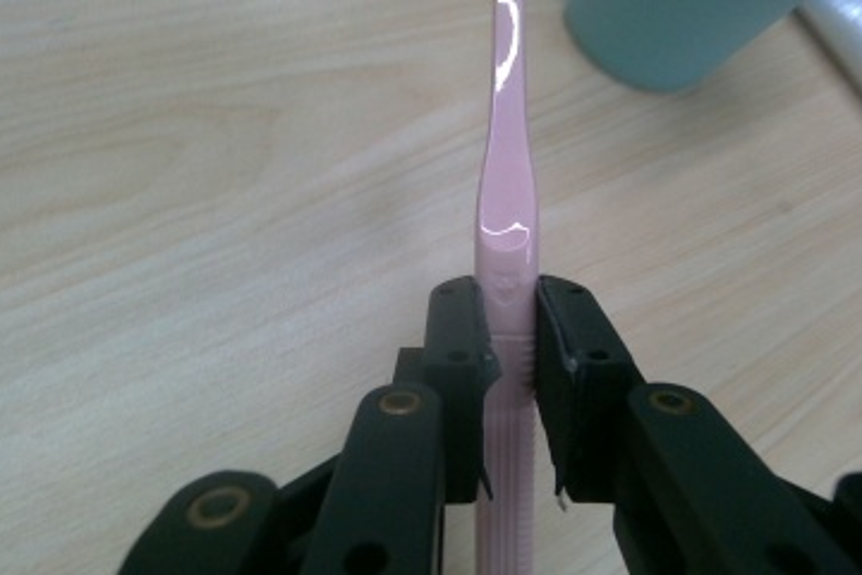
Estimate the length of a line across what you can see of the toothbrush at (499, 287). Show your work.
Real span ≈ 1.0 cm
Edge pixels: (480, 287), (535, 287)
Span in the image = 535 − 480 = 55 px
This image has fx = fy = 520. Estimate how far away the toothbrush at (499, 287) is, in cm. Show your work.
Distance = focal length × real span ÷ span in the image = 520 × 1.0 ÷ 55 = 9.5 cm
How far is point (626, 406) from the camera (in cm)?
7.3
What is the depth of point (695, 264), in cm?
18.9
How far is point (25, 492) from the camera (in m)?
0.123
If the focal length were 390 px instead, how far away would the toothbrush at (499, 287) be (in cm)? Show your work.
Distance = focal length × real span ÷ span in the image = 390 × 1.0 ÷ 55 = 7.1 cm
